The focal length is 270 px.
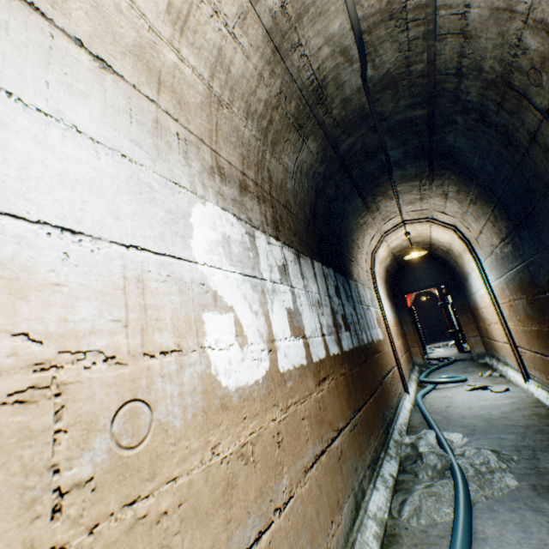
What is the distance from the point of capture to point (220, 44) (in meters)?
1.43

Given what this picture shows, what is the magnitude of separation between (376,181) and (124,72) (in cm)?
318

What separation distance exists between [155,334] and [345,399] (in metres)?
1.72

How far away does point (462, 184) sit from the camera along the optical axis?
10.8ft

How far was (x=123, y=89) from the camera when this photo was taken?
39.7 inches

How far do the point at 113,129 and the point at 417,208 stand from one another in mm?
4748

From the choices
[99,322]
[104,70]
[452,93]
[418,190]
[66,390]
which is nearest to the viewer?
[66,390]

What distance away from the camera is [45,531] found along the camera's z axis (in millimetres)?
508

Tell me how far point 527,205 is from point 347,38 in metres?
1.97

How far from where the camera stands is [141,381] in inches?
29.6

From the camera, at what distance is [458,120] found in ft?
7.86

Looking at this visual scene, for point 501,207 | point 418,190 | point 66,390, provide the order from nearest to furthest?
point 66,390, point 501,207, point 418,190

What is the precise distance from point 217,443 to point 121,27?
155 cm

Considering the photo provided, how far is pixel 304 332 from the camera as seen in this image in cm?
180

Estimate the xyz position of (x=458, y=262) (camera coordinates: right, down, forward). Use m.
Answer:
(4.15, -0.28, 6.19)

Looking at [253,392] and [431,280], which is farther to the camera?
[431,280]

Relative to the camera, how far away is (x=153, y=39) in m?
1.15

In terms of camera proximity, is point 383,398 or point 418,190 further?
point 418,190

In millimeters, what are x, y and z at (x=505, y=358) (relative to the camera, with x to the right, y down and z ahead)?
(4227, 1545, 5020)

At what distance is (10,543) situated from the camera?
469 mm

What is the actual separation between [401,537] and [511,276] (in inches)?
119

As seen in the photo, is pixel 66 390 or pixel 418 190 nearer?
pixel 66 390

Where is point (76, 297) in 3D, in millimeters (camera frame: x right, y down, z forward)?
(-485, 56, 673)
